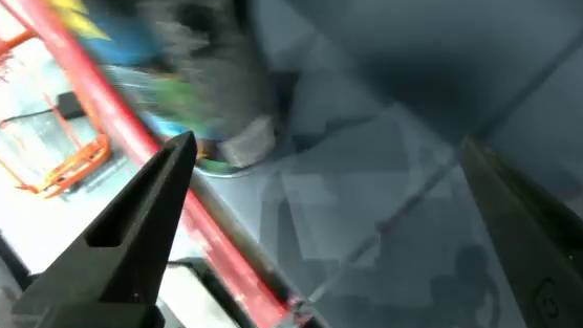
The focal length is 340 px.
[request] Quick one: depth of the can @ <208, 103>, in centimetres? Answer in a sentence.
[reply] Along the camera's viewing axis, the can @ <208, 103> is 13.9 cm out.
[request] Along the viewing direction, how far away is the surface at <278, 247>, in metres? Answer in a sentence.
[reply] From the viewpoint of this photo, the surface at <278, 247> is 0.195 m away.
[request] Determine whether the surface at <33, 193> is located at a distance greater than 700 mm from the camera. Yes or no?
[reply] yes
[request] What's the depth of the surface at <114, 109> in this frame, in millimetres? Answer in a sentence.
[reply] The surface at <114, 109> lies at roughly 231 mm from the camera.
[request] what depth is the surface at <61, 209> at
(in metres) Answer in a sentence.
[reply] The surface at <61, 209> appears at a camera distance of 1.107 m.
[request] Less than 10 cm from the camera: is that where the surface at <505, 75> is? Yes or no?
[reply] no
